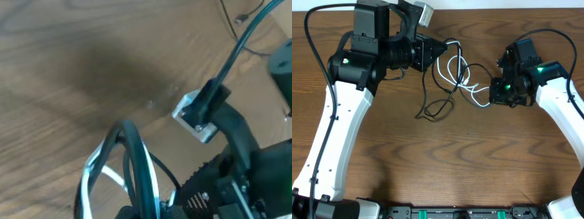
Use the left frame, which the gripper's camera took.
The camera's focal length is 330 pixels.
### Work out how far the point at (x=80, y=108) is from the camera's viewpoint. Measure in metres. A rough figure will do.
0.48

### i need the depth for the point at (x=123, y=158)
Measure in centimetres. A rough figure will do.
48

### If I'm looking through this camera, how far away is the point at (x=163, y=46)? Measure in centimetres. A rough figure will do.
63

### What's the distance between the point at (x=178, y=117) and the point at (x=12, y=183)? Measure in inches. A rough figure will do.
9

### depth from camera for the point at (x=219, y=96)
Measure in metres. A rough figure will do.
0.28

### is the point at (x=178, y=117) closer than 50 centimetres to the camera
yes

